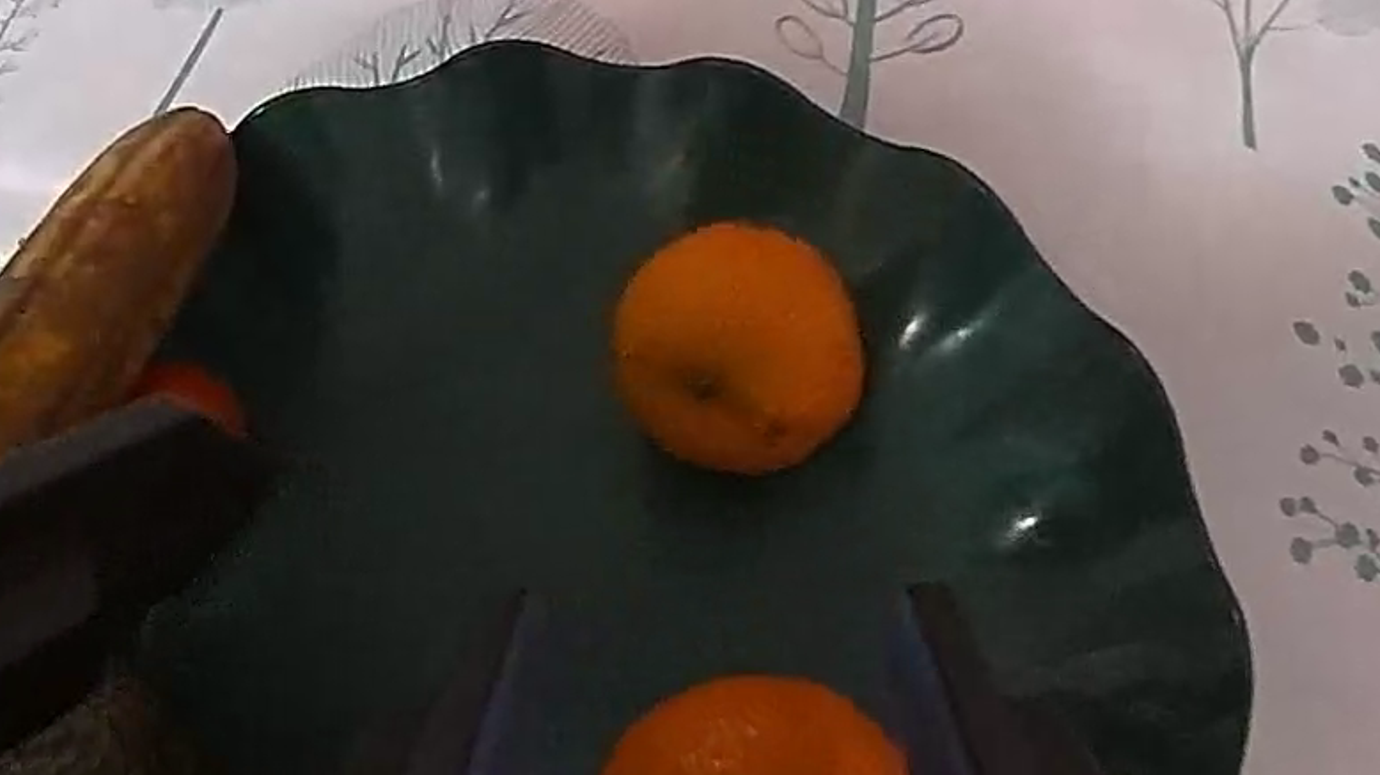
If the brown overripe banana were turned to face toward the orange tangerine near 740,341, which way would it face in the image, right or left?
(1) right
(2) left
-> 1
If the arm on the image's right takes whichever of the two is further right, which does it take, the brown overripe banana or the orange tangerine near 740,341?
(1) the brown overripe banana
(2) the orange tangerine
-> 2
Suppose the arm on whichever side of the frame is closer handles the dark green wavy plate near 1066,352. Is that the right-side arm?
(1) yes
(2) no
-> 1
